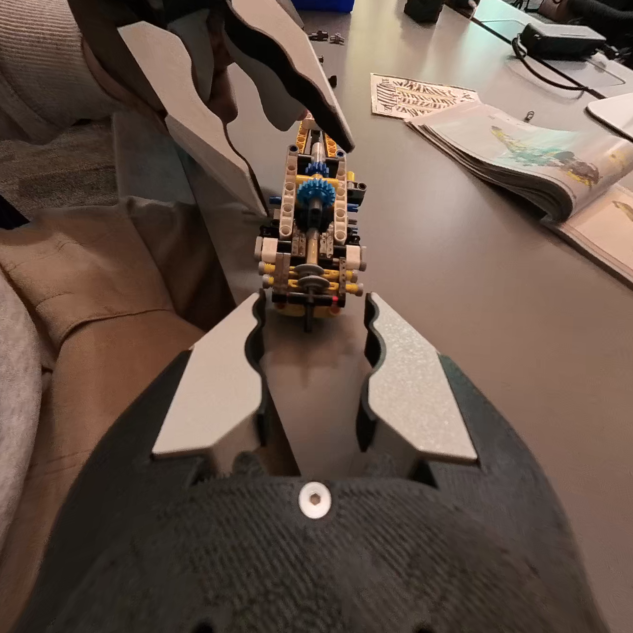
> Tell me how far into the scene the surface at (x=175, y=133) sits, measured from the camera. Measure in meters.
Maybe 0.134 meters.
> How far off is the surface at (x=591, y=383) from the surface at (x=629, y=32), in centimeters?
227.6 centimeters or so.
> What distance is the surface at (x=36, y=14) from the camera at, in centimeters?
Its depth is about 16.8 centimeters.
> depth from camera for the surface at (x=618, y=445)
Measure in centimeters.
Looks like 15.4 centimeters.
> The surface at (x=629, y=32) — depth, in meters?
I'd say 1.302 meters.
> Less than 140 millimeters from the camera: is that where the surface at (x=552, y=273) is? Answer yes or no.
no
